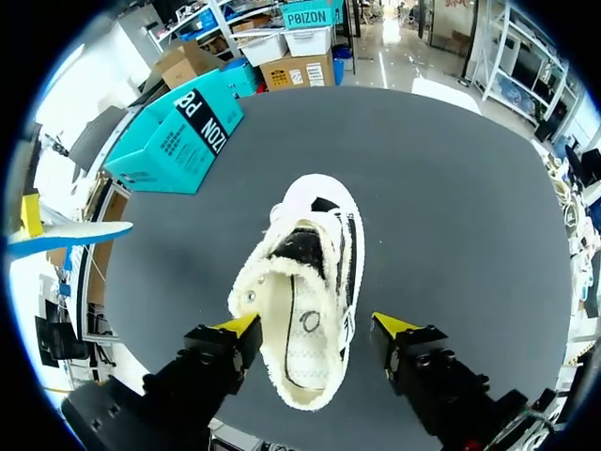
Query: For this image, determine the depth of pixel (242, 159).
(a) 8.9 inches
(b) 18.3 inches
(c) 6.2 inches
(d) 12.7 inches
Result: (d)
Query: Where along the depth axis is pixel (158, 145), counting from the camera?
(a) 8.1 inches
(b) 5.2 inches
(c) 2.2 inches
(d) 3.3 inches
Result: (a)
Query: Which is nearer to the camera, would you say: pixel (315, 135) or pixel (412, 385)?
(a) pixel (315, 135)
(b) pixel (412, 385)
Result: (b)
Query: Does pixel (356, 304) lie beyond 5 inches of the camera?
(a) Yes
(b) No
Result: (a)
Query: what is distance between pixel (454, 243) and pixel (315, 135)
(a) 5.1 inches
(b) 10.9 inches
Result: (b)
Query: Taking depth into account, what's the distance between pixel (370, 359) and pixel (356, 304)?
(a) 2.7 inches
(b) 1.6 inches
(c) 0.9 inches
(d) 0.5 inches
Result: (a)
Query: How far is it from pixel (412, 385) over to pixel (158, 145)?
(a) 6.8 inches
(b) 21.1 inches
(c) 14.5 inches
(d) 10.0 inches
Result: (c)
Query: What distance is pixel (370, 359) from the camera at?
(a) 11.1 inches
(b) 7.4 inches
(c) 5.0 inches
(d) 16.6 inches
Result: (b)
